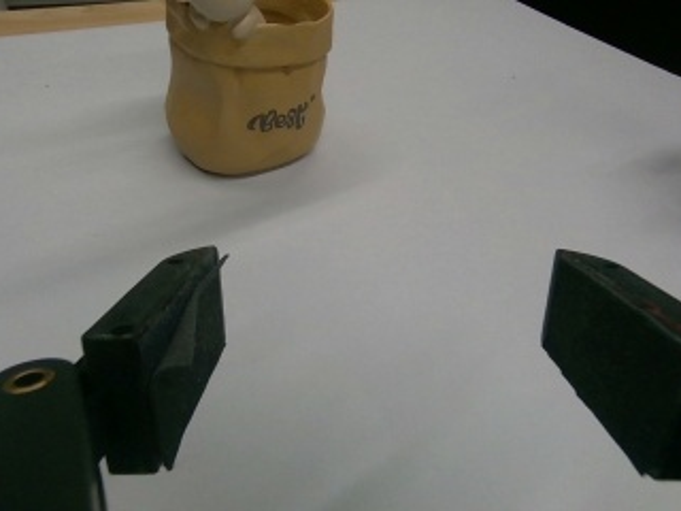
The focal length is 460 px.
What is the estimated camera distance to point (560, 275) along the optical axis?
9.4cm

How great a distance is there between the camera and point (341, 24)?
0.423 m

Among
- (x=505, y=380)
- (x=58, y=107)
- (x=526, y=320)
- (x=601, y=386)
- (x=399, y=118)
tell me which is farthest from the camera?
(x=399, y=118)

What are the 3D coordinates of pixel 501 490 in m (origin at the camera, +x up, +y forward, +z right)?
(-0.078, 0.152, 0.053)

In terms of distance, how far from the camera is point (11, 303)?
0.171 meters

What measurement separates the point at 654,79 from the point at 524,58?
0.136 m

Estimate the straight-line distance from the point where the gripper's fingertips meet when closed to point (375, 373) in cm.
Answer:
7.3

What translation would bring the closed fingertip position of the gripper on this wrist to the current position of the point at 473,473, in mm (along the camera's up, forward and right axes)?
(-66, 41, 36)

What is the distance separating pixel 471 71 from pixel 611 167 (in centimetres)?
14.4

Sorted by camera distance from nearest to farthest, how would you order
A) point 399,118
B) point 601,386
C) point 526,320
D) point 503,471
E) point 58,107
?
point 601,386
point 503,471
point 526,320
point 58,107
point 399,118

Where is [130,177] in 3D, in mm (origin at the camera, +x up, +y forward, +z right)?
(39, 231, -105)

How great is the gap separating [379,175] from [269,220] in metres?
0.076

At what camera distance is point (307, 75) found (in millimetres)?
224

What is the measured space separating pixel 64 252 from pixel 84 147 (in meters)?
0.078

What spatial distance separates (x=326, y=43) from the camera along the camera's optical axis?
0.223m

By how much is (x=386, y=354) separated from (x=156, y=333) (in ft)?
0.412

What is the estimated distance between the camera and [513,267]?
0.231 m

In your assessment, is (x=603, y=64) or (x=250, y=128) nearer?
(x=250, y=128)

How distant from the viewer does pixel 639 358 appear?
7.5 centimetres

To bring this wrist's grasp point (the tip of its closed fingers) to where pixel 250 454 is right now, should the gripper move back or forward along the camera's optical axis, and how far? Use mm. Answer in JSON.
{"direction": "forward", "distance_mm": 34}

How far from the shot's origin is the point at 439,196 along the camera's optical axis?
26.2 centimetres

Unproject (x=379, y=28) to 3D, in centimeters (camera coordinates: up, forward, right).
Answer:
(21.3, 43.3, 3.7)

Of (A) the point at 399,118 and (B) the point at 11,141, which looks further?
(A) the point at 399,118

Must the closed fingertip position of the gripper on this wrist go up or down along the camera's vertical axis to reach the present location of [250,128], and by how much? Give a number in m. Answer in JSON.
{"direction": "up", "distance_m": 0.069}

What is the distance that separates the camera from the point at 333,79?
344 mm

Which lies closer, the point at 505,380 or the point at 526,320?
the point at 505,380

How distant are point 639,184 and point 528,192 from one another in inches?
3.61
